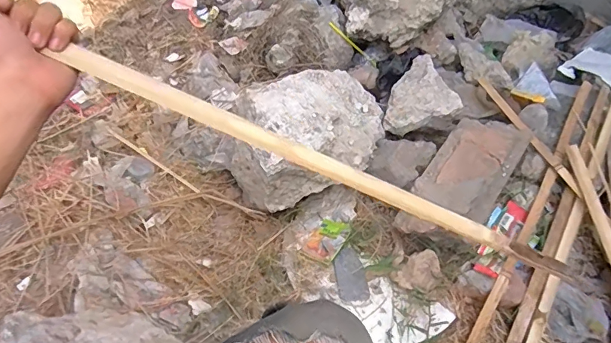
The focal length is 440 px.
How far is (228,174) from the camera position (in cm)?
99.9

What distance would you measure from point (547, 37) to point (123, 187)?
1.13 metres

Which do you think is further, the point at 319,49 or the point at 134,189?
the point at 319,49

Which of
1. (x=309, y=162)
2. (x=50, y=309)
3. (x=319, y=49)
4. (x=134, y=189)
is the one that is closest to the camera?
(x=309, y=162)

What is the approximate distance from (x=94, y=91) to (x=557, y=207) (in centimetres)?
109.5

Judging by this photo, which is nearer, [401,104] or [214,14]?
[401,104]

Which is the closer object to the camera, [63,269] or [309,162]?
[309,162]

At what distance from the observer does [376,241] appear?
35.08 inches

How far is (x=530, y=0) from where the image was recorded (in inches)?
51.08

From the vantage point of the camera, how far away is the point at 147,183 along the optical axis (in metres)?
0.96

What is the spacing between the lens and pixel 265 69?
3.725ft

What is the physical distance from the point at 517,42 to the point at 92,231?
1147 mm

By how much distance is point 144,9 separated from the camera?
4.171ft

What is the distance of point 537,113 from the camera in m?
1.01

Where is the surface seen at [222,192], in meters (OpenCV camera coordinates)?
(-0.186, 0.046, 0.976)

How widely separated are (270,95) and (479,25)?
0.77 meters

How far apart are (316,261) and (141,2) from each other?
0.94 metres

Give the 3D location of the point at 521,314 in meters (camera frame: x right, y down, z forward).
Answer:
(0.404, 0.268, 0.821)

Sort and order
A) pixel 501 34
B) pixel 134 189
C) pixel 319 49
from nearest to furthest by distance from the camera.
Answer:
pixel 134 189 → pixel 319 49 → pixel 501 34

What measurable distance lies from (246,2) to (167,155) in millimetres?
592

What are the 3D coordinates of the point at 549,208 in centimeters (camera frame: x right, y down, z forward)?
(52.3, 8.0, 93.9)

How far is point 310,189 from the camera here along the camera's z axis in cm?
87.5

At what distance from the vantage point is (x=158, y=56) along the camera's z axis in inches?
47.07
